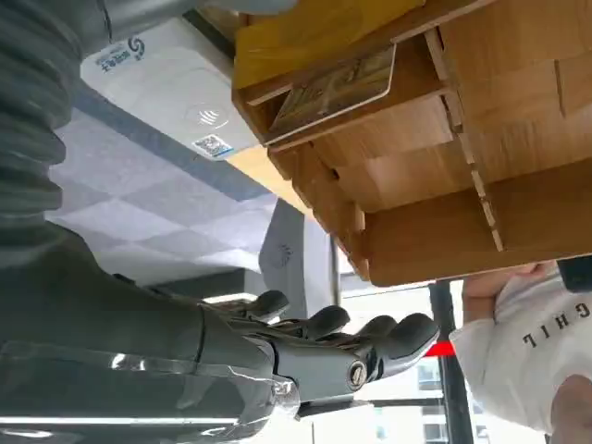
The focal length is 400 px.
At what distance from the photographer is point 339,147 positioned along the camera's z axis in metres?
0.271

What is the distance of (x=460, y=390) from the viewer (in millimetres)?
2998

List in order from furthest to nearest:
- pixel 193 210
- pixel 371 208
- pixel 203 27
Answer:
pixel 193 210 > pixel 371 208 > pixel 203 27

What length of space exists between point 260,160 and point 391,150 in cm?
17.1

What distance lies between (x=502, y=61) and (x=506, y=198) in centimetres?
11.1

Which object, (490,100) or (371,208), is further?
(371,208)

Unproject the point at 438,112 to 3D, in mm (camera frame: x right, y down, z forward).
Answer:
(79, -60, 215)

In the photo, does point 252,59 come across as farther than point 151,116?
No

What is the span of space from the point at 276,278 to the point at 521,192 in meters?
1.238

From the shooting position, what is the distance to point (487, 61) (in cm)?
18.7

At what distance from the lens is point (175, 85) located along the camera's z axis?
0.257 m

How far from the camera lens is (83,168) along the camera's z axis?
6.071 ft

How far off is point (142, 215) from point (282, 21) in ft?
7.444

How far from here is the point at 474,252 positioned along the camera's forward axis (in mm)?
265

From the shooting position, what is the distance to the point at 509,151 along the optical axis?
25.1cm

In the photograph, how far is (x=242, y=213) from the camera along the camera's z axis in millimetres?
2336

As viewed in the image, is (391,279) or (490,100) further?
(391,279)

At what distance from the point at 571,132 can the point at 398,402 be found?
3.577 meters

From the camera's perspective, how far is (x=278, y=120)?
175mm

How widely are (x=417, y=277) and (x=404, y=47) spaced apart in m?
0.158

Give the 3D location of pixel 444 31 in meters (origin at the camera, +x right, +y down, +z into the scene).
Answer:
(0.070, -0.090, 0.183)

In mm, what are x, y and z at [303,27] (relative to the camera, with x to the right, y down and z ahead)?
(4, -99, 204)

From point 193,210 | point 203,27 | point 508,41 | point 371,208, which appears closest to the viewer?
point 508,41
